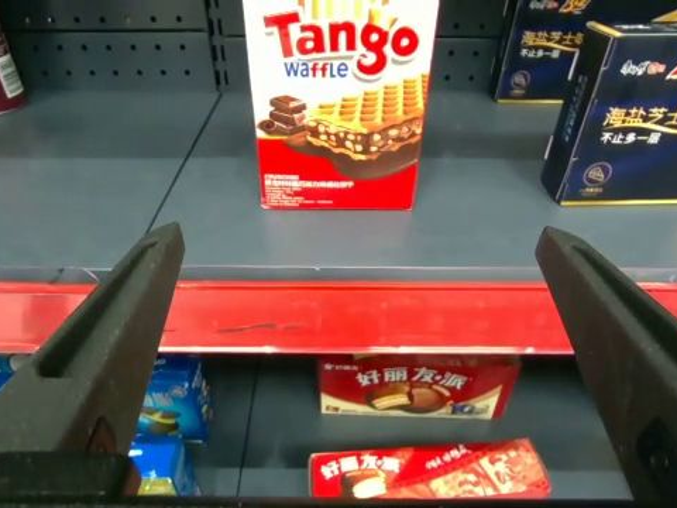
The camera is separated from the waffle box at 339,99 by 0.25 meters.
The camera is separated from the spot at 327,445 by 0.59 meters.
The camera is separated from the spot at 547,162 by 0.31 meters.
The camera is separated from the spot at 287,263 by 0.25 meters.
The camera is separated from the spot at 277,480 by 0.56 meters.
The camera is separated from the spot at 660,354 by 0.08 meters.
